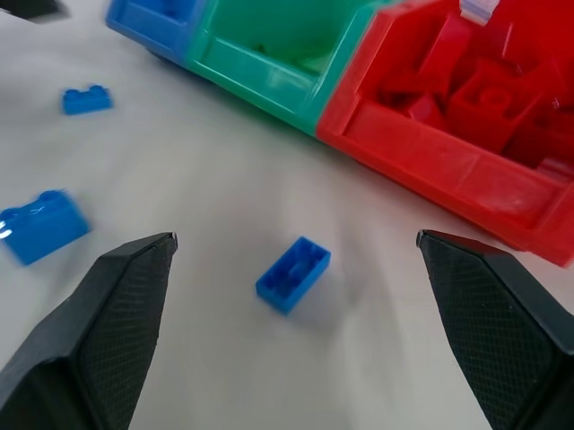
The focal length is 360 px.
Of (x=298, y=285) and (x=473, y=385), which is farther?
(x=298, y=285)

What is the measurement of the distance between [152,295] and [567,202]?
0.16 m

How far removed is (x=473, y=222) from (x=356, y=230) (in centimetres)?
5.8

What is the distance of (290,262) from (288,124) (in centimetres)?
12.5

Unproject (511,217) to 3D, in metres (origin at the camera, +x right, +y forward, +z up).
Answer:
(0.103, 0.157, -0.001)

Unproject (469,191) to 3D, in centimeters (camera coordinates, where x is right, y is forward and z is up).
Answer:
(8.8, 16.5, 1.1)

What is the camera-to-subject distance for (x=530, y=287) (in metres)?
0.07

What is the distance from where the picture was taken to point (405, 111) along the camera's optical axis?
18.5cm

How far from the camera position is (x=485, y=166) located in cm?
16.1

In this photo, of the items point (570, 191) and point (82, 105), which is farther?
point (82, 105)

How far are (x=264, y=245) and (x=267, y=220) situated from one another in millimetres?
16

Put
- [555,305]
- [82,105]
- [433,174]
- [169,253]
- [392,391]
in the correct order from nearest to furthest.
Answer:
[555,305], [169,253], [392,391], [433,174], [82,105]

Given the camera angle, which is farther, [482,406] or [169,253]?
[169,253]

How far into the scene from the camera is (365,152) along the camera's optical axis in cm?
18.8

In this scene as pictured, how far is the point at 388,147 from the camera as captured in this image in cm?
18.3

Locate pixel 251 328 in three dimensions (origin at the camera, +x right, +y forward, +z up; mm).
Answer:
(-12, 141, -45)

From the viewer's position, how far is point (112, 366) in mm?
63

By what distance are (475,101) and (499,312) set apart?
0.16 metres

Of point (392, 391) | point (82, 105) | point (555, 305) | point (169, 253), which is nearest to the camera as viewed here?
point (555, 305)

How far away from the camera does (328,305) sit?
0.485 feet

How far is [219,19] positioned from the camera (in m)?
0.24

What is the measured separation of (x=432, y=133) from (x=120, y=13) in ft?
0.88

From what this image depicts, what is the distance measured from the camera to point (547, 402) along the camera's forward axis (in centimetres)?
5.7
